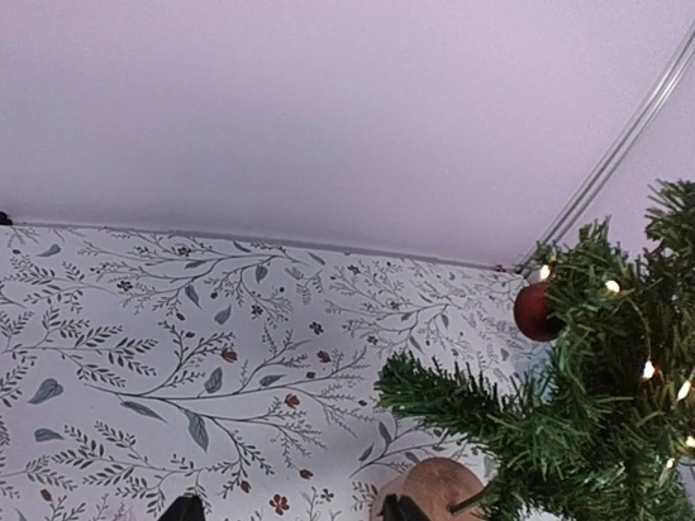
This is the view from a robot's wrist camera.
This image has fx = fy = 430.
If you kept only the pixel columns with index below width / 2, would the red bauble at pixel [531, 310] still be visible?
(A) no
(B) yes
A
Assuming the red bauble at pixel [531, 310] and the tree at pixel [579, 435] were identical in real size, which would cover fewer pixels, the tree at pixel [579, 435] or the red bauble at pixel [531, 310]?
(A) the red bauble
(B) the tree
A
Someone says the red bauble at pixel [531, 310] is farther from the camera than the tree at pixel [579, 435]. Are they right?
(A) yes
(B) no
A
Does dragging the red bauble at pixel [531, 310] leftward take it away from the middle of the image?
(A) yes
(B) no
B
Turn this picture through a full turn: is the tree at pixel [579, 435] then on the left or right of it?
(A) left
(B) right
B
